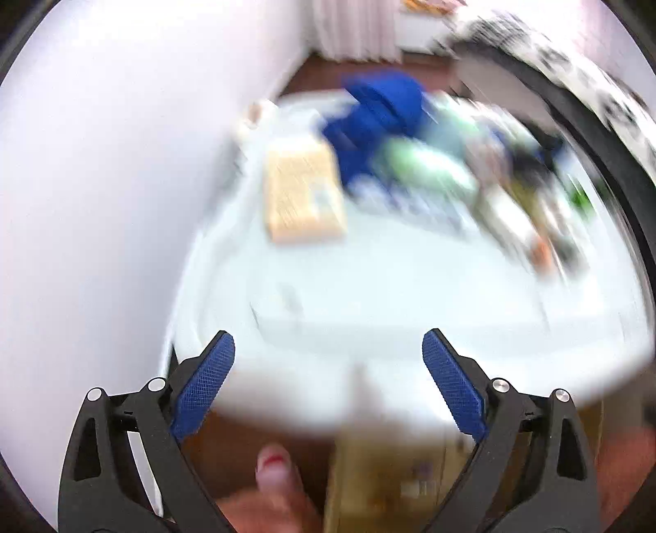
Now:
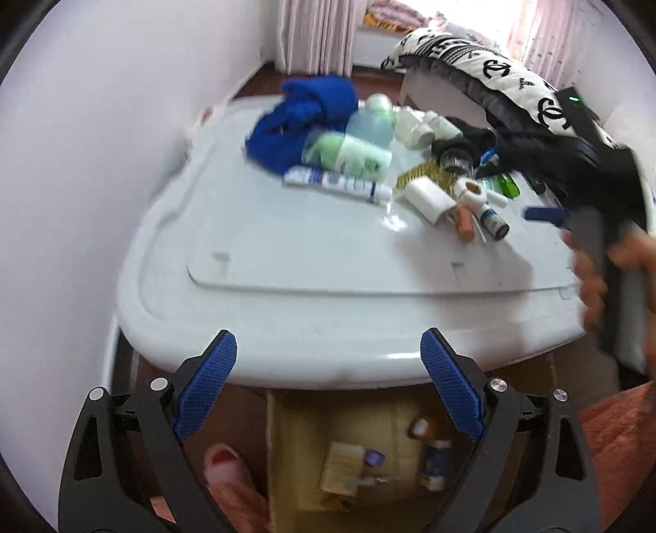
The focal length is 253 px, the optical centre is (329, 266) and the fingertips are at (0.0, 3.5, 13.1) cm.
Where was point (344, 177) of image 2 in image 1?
[422, 197]
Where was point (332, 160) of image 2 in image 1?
[410, 176]
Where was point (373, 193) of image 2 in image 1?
[453, 216]
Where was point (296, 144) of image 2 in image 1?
[366, 157]
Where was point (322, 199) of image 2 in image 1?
[398, 223]
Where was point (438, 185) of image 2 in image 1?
[519, 207]
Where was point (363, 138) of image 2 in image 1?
[439, 151]
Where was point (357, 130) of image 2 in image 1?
[432, 139]
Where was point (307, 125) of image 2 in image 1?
[380, 133]
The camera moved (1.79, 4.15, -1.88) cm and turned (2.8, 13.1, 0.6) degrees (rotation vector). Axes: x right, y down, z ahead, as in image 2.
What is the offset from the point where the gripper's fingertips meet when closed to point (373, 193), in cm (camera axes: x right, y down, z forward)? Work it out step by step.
Match in image 1: (453, 216)
Lens distortion: large, but it has little effect on this depth
Corrected for the turn = (453, 216) rotated by (-2.8, -13.1, -0.6) degrees = (386, 231)
Disparity in y = 231 − 193 = 38 px
Pixels from centre = 231 − 266 = -35 px
Depth = (focal length × move down − pixels from centre × move ahead) ÷ disparity = (253 × 4.15 − (-35) × (-1.88)) ÷ 38 = (1049.95 − 65.8) ÷ 38 = 984.15 ÷ 38 = 25.9 cm
Right of the camera ≈ 4.7 cm
Down from the camera ≈ -7.8 cm
From the fingertips = (right, down, depth) − fingertips = (4.7, -7.8, 25.9) − (0.0, 3.5, 13.1) = (4.7, -11.3, 12.8) cm
Between the fingers? no
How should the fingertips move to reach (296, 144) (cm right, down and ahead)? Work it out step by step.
Match in image 1: (366, 157)
Lens distortion: too large to triangulate
Estimated depth ≈ 24.9 cm
Right of the camera ≈ -3.6 cm
Down from the camera ≈ -13.3 cm
From the fingertips = (right, down, depth) − fingertips = (-3.6, -13.3, 24.9) − (0.0, 3.5, 13.1) = (-3.6, -16.8, 11.8) cm
Between the fingers? no
